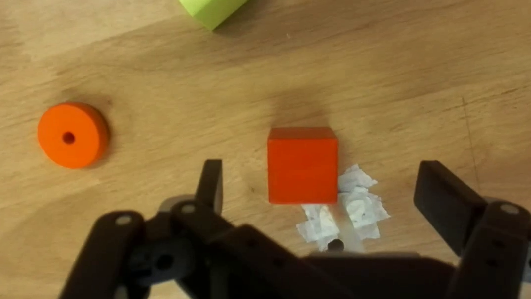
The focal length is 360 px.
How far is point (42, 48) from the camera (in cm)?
19.8
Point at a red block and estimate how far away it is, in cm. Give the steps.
Pixel: (303, 169)
Edge pixels: (267, 165), (337, 165)
Span in pixels = 337 − 267 = 70 px
True span ≈ 3.2 cm
Distance = focal length × true span / span in pixels = 360 × 3.2 / 70 = 16.5 cm
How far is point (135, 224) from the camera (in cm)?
10.5
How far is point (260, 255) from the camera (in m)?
0.087
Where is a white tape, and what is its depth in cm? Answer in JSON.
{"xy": [363, 216], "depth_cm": 19.8}
